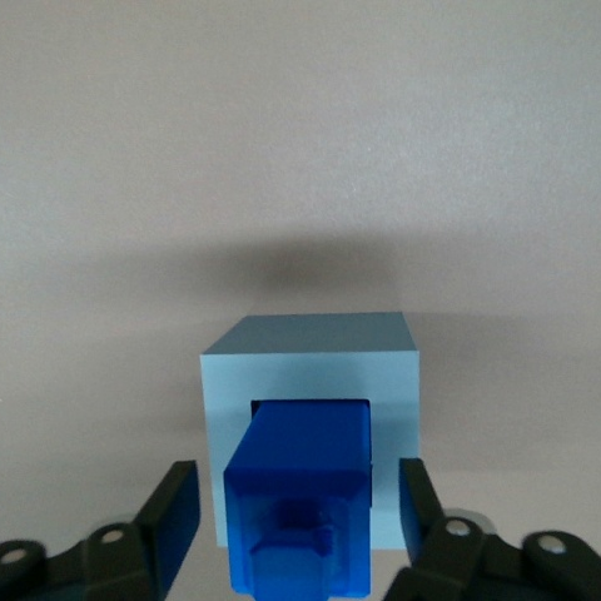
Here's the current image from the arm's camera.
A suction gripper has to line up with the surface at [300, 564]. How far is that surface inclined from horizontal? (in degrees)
3°
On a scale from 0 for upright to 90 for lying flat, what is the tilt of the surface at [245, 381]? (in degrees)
87°
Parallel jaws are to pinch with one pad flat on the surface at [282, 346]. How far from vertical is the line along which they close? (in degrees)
89°
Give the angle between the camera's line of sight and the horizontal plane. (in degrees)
77°
